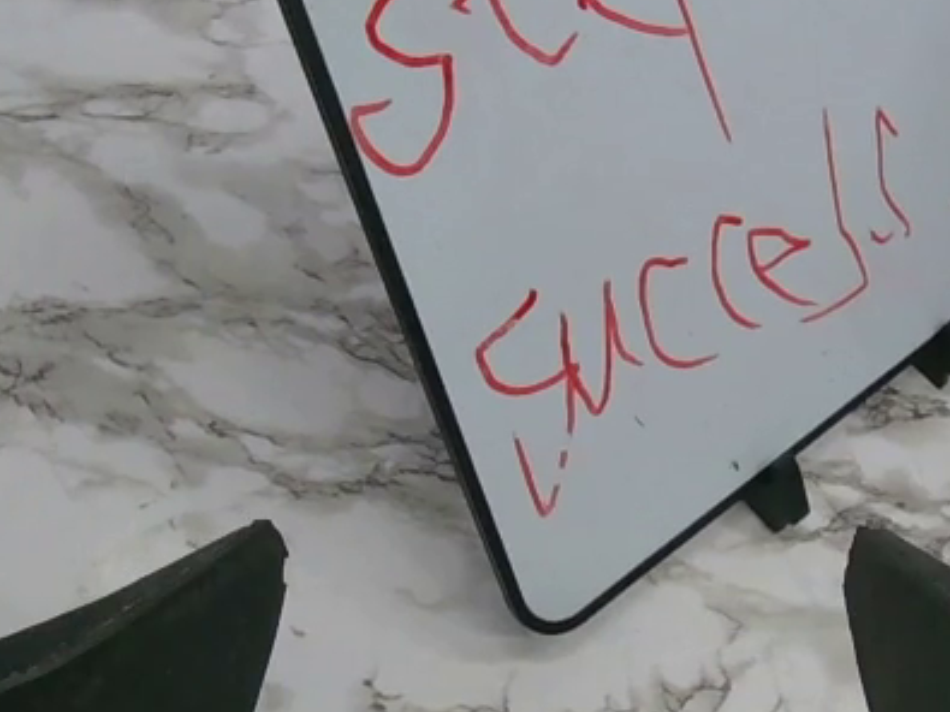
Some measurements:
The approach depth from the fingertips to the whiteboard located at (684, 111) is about 24.4 centimetres.
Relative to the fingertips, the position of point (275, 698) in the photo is lower.
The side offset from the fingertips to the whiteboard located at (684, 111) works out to 3.8 centimetres to the right.
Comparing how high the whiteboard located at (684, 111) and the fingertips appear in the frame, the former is higher.
